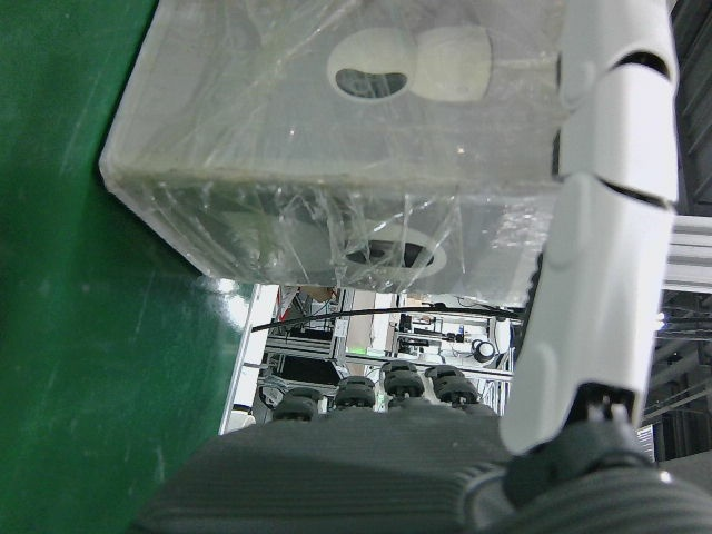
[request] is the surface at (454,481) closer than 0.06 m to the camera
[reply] no
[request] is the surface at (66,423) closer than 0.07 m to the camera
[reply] no
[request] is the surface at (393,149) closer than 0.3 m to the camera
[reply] yes
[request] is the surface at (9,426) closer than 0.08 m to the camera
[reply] no
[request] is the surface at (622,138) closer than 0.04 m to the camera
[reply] no
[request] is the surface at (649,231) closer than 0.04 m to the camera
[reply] no
